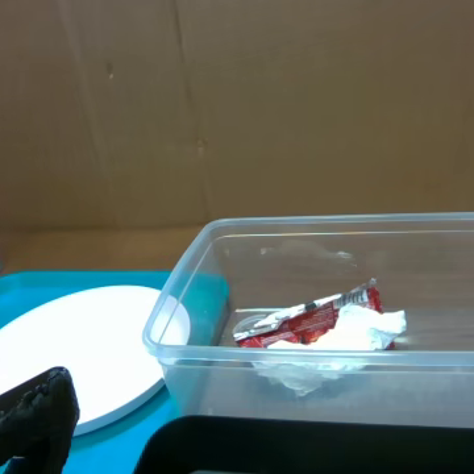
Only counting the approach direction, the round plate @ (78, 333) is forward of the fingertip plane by 26.2 centimeters.
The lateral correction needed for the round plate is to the left.
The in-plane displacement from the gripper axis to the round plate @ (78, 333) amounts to 19.5 centimeters left and 18.7 centimeters down.
